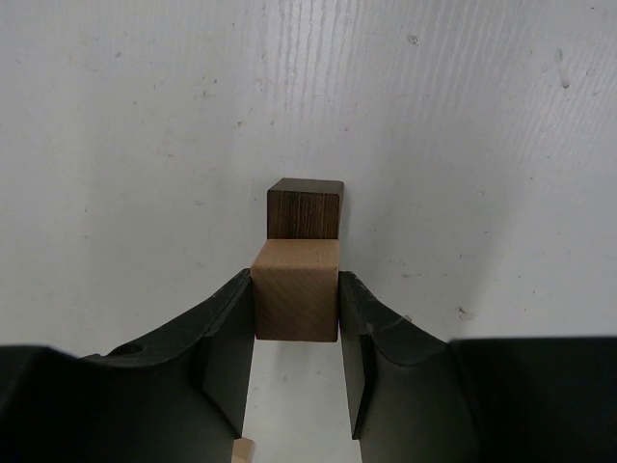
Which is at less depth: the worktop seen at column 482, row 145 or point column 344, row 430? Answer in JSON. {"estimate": "worktop seen at column 482, row 145"}
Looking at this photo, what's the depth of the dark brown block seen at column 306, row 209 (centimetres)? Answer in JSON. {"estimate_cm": 14.8}
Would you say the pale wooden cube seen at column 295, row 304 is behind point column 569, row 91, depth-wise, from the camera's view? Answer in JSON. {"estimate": false}
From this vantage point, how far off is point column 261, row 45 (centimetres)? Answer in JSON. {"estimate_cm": 16.0}
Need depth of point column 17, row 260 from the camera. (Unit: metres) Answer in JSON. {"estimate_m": 0.213}
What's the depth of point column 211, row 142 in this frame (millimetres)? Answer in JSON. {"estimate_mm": 176}
